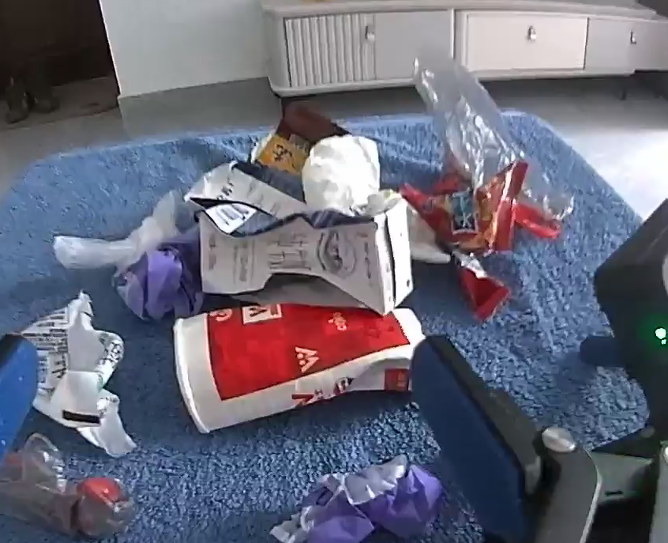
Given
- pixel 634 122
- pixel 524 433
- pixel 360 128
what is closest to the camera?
pixel 524 433

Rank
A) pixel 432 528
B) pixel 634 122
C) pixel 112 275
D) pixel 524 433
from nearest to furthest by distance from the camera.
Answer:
pixel 524 433
pixel 432 528
pixel 112 275
pixel 634 122

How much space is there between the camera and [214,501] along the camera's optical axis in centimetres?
21.3

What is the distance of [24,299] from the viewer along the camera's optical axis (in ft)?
1.01

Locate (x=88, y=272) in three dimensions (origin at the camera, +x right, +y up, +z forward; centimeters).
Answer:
(-18.4, -0.4, 33.4)

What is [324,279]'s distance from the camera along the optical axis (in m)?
0.30

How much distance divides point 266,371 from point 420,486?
0.308ft

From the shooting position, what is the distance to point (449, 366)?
0.10 m

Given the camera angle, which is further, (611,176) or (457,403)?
(611,176)

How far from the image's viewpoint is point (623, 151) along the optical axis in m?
1.45

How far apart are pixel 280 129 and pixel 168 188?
122 millimetres

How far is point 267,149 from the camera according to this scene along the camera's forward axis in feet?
1.24

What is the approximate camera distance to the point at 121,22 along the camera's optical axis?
1483 millimetres

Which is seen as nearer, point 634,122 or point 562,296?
point 562,296

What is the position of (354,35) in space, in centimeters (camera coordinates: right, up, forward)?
(9.2, 73.8, 142.1)

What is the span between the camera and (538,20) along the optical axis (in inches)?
58.71

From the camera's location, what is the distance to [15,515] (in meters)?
0.19

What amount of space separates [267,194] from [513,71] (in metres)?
1.61

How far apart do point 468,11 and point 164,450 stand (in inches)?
64.32

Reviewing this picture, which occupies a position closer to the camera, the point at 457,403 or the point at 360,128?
the point at 457,403

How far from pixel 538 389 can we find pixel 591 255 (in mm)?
137

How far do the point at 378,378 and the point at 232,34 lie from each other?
1657 millimetres

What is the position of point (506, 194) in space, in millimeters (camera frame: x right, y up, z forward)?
(111, 44, 293)
